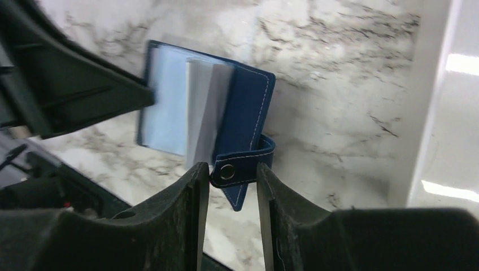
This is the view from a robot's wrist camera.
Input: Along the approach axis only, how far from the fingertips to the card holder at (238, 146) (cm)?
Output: 4.3
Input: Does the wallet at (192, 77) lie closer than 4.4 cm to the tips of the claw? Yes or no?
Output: no
